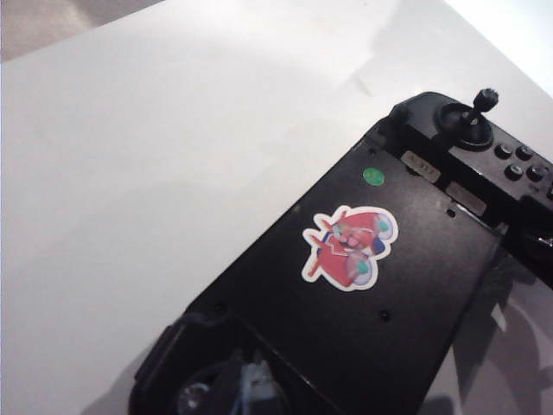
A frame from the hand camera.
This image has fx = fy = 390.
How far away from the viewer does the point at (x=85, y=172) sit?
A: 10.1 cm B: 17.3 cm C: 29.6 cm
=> B: 17.3 cm
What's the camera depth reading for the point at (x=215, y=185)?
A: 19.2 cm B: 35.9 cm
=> A: 19.2 cm
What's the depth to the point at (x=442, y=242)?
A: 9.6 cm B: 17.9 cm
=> B: 17.9 cm
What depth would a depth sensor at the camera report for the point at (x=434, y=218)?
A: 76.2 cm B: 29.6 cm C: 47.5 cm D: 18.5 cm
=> D: 18.5 cm
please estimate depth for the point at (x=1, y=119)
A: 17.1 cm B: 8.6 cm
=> A: 17.1 cm
